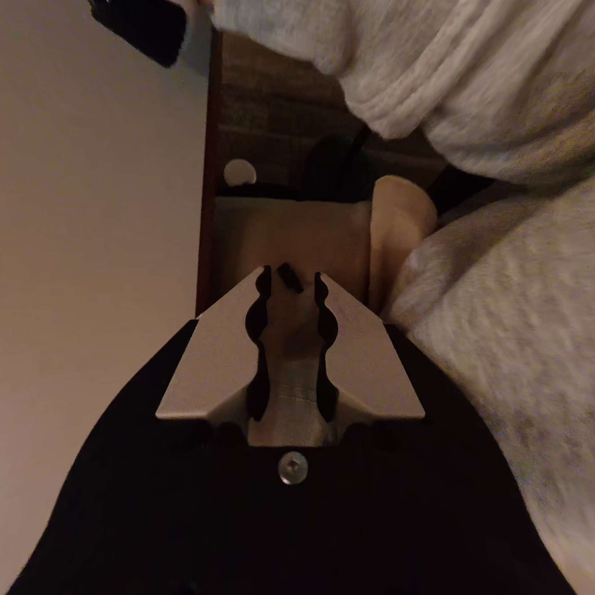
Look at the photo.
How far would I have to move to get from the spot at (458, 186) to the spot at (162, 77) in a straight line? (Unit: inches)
9.1 inches
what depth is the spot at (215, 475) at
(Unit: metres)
0.049 metres
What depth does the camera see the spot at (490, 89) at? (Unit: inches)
3.8 inches
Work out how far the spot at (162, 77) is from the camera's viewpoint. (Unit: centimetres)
12.0 centimetres
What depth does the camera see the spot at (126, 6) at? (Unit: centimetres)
7.8 centimetres
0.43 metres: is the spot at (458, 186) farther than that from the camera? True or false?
False
